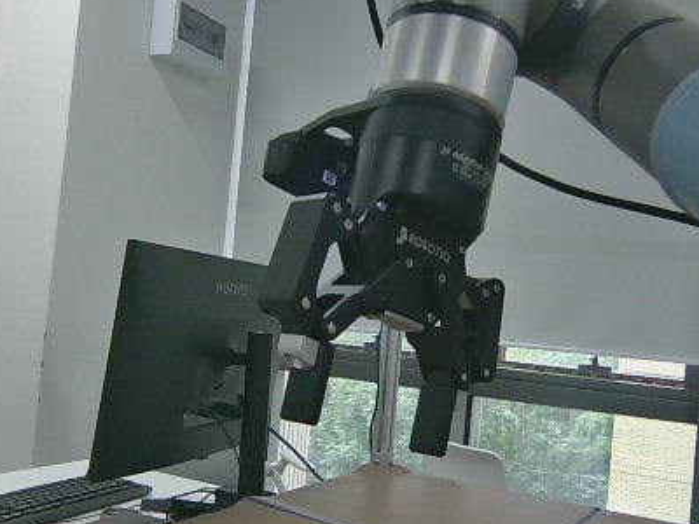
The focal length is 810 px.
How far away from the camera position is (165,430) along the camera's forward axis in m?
1.177

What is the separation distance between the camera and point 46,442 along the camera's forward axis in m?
2.412

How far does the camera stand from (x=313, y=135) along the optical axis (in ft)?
1.551

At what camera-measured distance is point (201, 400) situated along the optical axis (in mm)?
1263

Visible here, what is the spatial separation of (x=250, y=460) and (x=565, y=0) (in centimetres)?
98.0

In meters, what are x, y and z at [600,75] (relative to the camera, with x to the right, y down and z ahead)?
(0.136, -0.101, 0.437)

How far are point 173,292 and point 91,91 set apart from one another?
60.78 inches

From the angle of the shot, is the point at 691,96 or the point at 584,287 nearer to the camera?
the point at 691,96

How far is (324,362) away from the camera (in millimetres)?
380

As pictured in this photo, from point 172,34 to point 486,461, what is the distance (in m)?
1.706

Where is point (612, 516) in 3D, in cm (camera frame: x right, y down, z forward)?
(40.3, 39.0, 121.9)

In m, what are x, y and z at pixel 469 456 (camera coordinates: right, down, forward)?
(0.320, 0.520, 2.142)

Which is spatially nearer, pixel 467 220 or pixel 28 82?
pixel 467 220

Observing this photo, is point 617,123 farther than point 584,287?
No

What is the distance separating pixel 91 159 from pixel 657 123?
7.645ft

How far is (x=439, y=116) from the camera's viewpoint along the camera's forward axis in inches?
15.99

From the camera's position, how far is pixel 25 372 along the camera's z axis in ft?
7.897

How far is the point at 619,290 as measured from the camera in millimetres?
2515

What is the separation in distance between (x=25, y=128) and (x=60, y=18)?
34.3 centimetres

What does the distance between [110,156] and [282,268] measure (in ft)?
7.675

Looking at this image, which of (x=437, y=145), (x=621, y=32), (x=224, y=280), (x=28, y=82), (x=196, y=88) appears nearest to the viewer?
(x=437, y=145)

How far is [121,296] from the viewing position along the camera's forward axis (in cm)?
106.5

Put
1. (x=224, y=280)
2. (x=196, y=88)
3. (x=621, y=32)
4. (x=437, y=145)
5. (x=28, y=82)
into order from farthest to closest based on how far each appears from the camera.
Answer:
(x=196, y=88) > (x=28, y=82) > (x=224, y=280) > (x=621, y=32) > (x=437, y=145)
